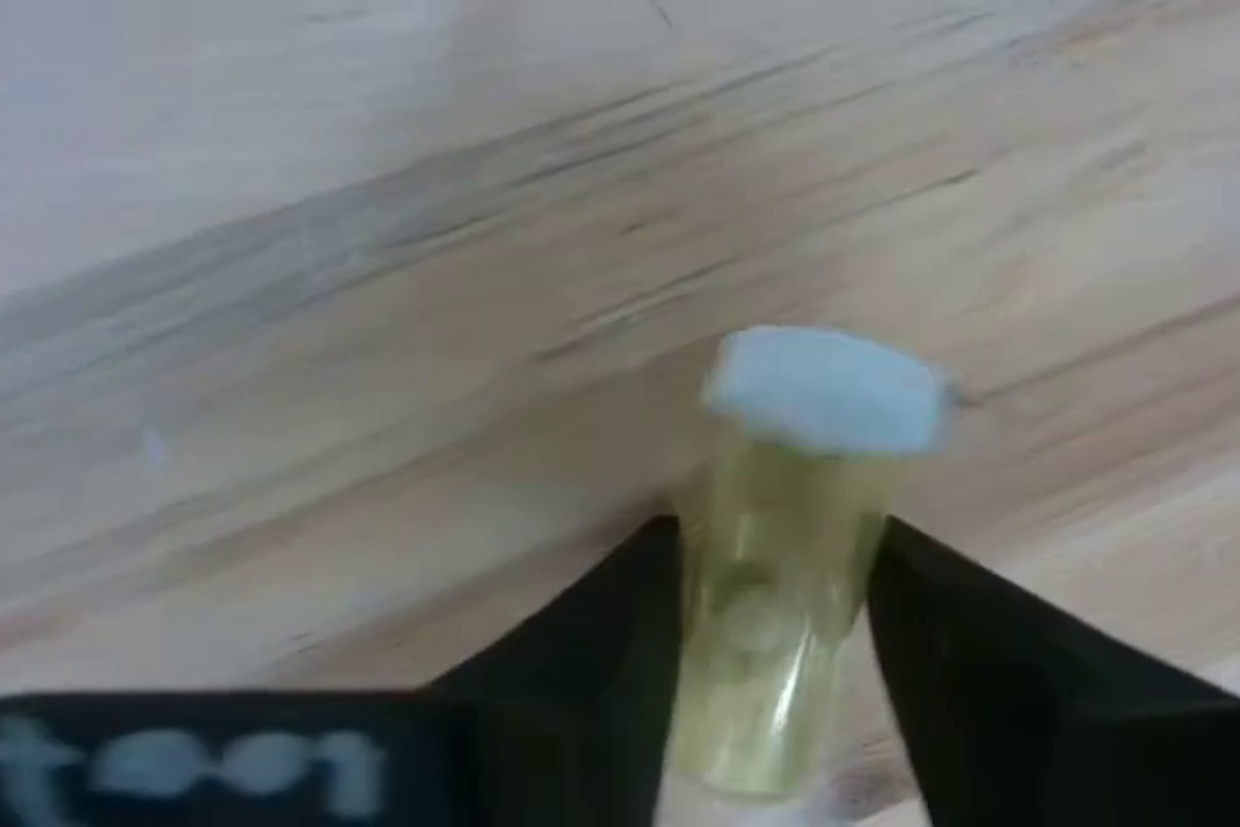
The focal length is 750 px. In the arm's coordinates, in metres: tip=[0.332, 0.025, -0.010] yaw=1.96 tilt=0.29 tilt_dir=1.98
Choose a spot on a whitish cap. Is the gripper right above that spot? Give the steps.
Whitish cap: pixel (827, 389)
Spot straight below the gripper: (781, 552)
Error right in the image ≈ 0.002 m
Error up in the image ≈ 0.027 m
Image right, in the arm's axes = (cos(yaw), sin(yaw)) = (cos(1.96), sin(1.96)) = (-0.379, 0.925)
Image up, in the arm's axes = (-sin(yaw), cos(yaw)) = (-0.925, -0.379)
Move = error right × image right + error up × image up = 0.002 × (-0.379, 0.925) + 0.027 × (-0.925, -0.379) = (-0.026, -0.008) m
New position = tip + move = (0.332, 0.025) + (-0.026, -0.008) = (0.306, 0.017) m
Length of the move = √((-0.026)² + (-0.008)²) = 0.027 m
Lined up (within 0.02 m)? 0.027 ≥ 0.02, so no
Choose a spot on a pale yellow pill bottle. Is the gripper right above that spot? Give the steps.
Pale yellow pill bottle: pixel (781, 577)
Spot straight below the gripper: (781, 552)
Error right in the image ≈ -0.004 m
Error up in the image ≈ 0.003 m
Image right, in the arm's axes = (cos(yaw), sin(yaw)) = (cos(1.96), sin(1.96)) = (-0.379, 0.925)
Image up, in the arm's axes = (-sin(yaw), cos(yaw)) = (-0.925, -0.379)
Move = error right × image right + error up × image up = -0.004 × (-0.379, 0.925) + 0.003 × (-0.925, -0.379) = (-0.001, -0.005) m
New position = tip + move = (0.332, 0.025) + (-0.001, -0.005) = (0.331, 0.020) m
Length of the move = √((-0.001)² + (-0.005)²) = 0.005 m
Lined up (within 0.02 m)? 0.005 < 0.02, so yes
